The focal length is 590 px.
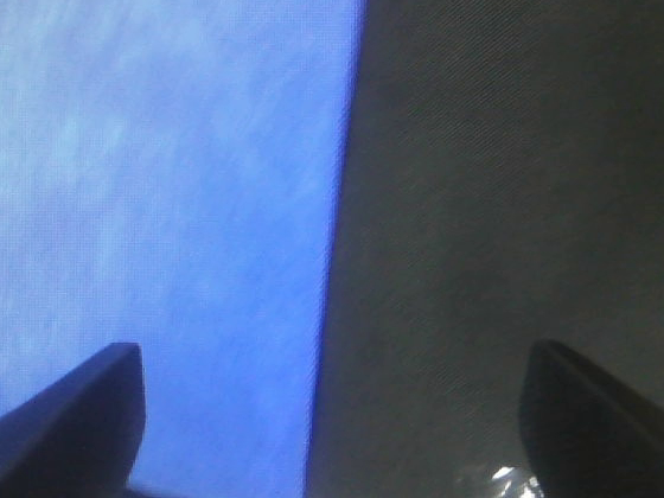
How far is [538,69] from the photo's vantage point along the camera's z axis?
0.294 metres

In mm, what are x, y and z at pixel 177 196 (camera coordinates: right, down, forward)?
(-87, -30, 333)

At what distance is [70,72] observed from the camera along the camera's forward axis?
34.0 cm

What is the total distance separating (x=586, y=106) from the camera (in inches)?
11.47

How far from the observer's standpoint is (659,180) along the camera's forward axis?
0.287m

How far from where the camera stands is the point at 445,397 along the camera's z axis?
313 millimetres

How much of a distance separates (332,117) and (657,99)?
159 mm

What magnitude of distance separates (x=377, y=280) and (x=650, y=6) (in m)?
0.187

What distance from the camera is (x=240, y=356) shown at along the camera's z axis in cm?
33.1

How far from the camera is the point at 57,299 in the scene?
349 mm

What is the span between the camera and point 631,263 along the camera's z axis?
0.959 ft

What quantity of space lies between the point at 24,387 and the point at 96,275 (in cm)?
8.1

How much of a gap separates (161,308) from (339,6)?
0.632ft

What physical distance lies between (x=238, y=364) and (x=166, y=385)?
4.5 centimetres

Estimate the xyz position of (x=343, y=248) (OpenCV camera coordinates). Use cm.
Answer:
(0.6, 0.0, 31.8)

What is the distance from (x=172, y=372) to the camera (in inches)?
13.33

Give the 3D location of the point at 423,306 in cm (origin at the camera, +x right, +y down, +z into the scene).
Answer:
(4.8, 3.0, 31.2)

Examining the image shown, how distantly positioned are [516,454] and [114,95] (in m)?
0.292
